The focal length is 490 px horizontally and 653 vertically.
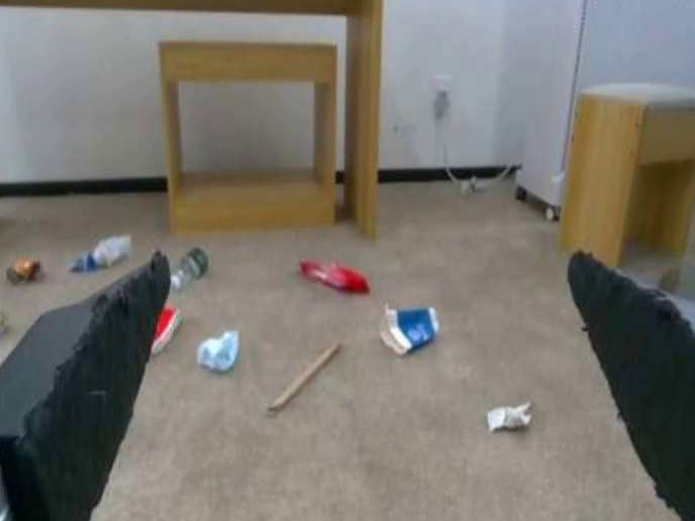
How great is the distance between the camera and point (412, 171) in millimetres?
2349

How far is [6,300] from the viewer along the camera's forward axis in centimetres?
124.6

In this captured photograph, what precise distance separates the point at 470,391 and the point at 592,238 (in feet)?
2.716

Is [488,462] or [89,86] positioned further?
[89,86]

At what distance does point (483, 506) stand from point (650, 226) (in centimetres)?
130.9

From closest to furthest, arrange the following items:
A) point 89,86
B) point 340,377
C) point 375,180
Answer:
point 340,377
point 375,180
point 89,86

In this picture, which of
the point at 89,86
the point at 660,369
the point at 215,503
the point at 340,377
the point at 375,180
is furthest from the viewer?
the point at 89,86

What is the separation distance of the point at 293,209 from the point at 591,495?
121.3 centimetres

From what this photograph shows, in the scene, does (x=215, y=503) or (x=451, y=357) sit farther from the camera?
(x=451, y=357)

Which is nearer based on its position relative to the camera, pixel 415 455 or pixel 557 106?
pixel 415 455

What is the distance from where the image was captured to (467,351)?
44.49 inches

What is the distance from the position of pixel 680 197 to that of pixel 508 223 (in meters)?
0.552

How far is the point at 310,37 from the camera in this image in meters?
2.111

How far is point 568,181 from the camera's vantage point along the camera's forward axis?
1.649 m

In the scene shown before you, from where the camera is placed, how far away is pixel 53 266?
1.432 meters

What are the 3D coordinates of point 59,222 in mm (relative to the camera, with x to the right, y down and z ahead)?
(-1056, -104, 1741)

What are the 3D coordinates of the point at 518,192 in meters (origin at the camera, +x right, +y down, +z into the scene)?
(0.777, -0.230, 2.223)

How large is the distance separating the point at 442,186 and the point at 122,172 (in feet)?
4.710

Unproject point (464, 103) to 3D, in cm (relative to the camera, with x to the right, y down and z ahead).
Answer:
(55.4, -55.8, 232.9)

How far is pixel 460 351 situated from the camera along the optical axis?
1129 millimetres

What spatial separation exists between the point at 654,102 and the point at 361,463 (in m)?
1.209

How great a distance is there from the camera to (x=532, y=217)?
1.988 meters

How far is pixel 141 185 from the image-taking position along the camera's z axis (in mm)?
2071
